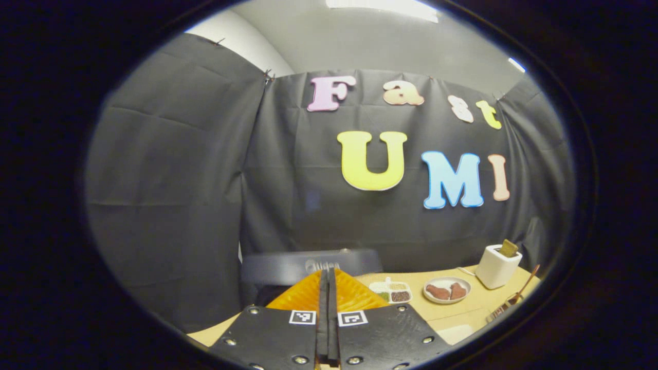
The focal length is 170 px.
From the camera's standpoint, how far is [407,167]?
701 mm

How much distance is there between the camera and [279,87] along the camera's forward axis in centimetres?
97.8

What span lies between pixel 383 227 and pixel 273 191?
57.5 centimetres

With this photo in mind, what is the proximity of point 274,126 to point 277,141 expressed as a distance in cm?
13.2

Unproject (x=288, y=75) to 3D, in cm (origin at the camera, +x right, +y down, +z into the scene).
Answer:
(-31.5, -97.3, 98.2)

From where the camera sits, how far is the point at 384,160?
73.2 centimetres

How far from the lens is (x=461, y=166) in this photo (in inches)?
24.51

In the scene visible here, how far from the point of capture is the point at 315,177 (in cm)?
79.2

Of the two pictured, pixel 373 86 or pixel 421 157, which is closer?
pixel 421 157

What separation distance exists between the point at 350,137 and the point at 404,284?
0.806 m

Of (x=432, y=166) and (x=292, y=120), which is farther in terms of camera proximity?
(x=292, y=120)

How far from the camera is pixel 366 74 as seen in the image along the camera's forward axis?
0.844m

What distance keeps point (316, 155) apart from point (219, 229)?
2.168 ft

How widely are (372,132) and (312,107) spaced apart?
0.408 metres

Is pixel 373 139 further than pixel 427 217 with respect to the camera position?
Yes

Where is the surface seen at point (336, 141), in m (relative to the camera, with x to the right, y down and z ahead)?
(0.037, -0.255, 0.800)

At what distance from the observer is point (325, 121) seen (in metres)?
0.836

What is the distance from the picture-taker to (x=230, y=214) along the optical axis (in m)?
0.746

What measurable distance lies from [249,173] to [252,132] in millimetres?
309

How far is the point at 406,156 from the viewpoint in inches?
28.05

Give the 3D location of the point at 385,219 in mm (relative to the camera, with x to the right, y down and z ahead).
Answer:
(253, 174, 693)
